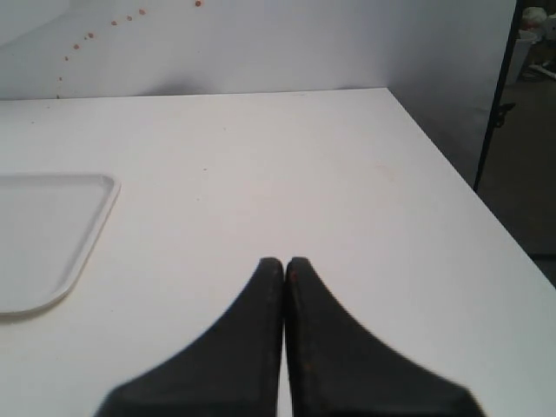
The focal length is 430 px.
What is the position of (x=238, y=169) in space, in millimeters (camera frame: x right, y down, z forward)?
(-46, -27, 511)

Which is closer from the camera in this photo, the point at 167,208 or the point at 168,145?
the point at 167,208

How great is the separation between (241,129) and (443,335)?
1.303ft

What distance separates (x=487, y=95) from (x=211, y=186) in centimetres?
54.3

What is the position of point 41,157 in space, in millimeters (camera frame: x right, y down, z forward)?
(-293, -43, 536)

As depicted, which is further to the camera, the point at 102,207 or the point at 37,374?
the point at 102,207

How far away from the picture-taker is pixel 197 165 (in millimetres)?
521

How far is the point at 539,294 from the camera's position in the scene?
1.122 ft

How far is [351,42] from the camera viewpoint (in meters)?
0.69

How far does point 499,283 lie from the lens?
353 millimetres

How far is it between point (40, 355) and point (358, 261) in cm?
25.1

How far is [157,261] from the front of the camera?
14.83 inches

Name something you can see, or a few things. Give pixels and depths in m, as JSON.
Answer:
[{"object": "dark stand", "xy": [499, 104], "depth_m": 0.766}]

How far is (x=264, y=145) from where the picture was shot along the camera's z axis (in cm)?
56.6

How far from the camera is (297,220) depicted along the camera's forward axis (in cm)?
42.6

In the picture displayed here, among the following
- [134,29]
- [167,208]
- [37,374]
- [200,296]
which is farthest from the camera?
[134,29]

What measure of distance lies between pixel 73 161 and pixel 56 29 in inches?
9.86

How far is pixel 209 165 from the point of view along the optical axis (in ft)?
1.71
